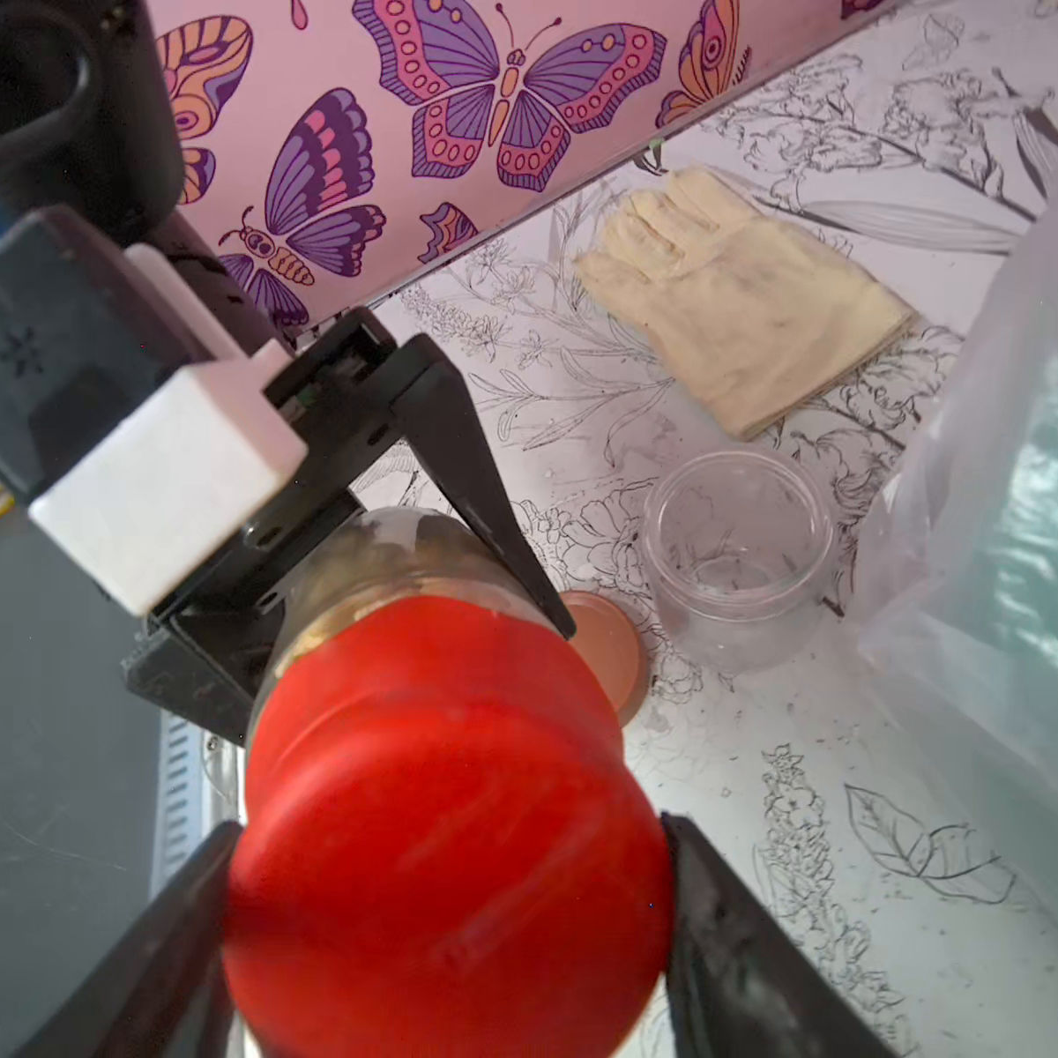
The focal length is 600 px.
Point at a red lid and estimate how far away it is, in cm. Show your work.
Location: (450, 916)
Endpoints: (247, 827), (659, 827)
Span in the image = 659 - 247 = 412 px
Real span ≈ 5.5 cm
Depth = focal length * real span / span in the image = 600 * 5.5 / 412 = 8.0 cm
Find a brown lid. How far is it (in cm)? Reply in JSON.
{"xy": [608, 641], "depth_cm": 35.5}
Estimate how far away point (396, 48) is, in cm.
52.1
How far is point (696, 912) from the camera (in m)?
0.078
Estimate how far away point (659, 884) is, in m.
0.082
